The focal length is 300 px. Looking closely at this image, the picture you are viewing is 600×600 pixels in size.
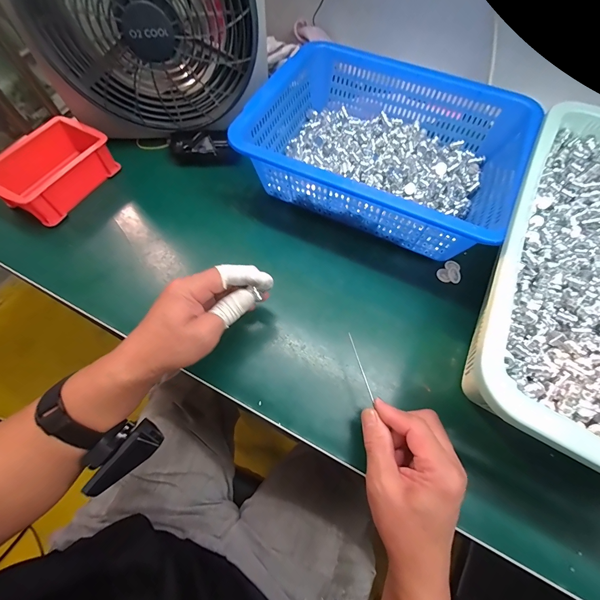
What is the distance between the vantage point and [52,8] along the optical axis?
0.354 m

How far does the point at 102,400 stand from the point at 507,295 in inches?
14.18

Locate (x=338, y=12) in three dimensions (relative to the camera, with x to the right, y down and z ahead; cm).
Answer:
(6.6, -49.8, 52.1)

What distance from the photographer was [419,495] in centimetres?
23.2

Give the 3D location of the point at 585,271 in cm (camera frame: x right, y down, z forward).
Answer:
(30.0, -3.0, 31.7)

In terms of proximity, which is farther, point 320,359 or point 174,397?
point 174,397

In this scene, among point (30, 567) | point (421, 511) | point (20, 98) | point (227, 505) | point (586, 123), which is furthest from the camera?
point (20, 98)

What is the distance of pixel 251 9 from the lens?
14.98 inches

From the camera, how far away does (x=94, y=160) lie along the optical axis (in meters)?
0.431

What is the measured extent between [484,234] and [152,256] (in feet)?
1.319

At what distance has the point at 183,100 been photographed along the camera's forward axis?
1.563ft

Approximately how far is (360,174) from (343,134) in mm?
79

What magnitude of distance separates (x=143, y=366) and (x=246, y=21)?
443 mm

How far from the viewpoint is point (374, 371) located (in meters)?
0.353

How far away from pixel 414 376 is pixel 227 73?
0.507 meters

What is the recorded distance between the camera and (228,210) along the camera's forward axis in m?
0.452

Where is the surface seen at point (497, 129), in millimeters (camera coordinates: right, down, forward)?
(284, -245, 433)

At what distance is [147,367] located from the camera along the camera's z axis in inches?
10.07

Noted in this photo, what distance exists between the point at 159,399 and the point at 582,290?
0.580m

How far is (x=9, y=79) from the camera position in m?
1.072

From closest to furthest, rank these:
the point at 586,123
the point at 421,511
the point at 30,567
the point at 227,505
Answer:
the point at 421,511 < the point at 30,567 < the point at 586,123 < the point at 227,505

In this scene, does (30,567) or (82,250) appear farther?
(82,250)

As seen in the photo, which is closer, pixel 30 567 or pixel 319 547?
pixel 30 567
